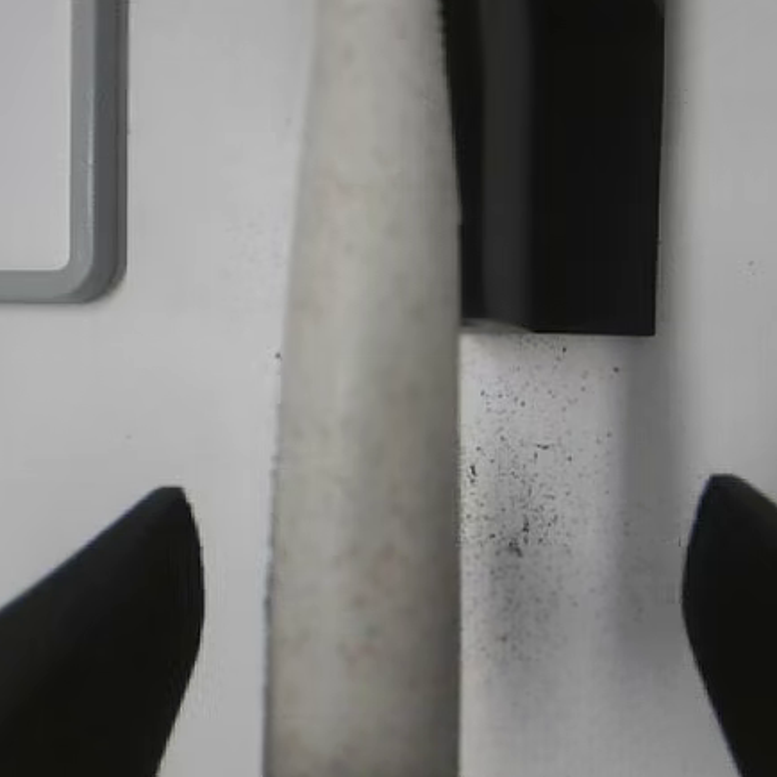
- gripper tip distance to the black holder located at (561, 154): 12.4 centimetres
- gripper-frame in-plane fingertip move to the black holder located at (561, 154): 3.0 centimetres right; 3.3 centimetres up
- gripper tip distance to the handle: 4.6 centimetres
